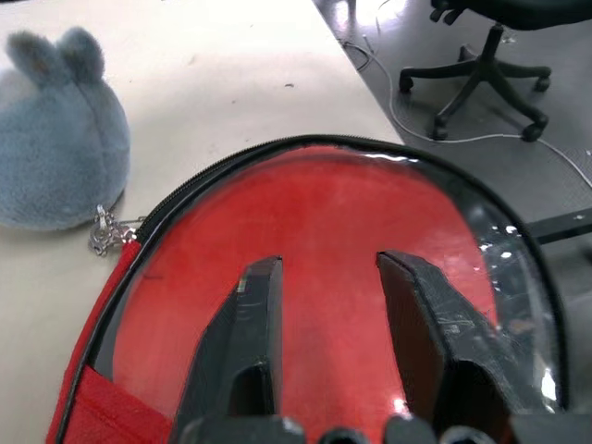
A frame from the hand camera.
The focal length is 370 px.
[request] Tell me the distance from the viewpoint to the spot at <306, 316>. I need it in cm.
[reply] 13.5 centimetres
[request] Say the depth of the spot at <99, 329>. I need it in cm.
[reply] 13.8 centimetres
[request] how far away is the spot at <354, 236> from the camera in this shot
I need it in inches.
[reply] 6.2 inches
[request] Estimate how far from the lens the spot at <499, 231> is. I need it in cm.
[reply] 15.7 centimetres
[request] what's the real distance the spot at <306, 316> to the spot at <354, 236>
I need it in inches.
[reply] 1.7 inches
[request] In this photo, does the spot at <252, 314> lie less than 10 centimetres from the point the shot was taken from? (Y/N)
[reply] Y
